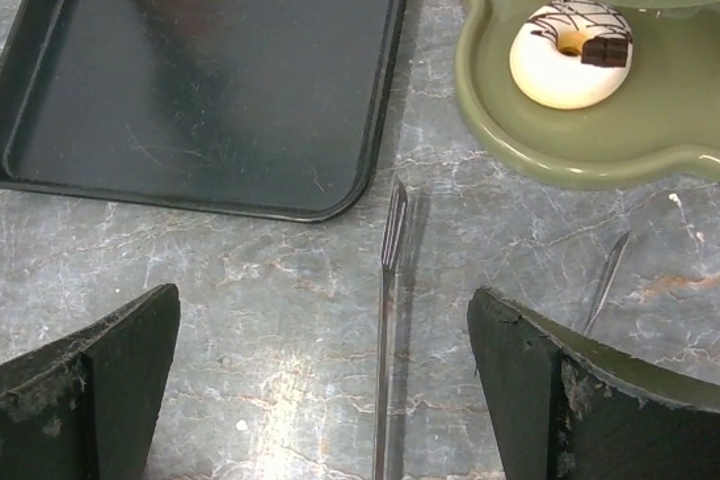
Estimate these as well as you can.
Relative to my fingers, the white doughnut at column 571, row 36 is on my right.
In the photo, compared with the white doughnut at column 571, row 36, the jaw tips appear lower.
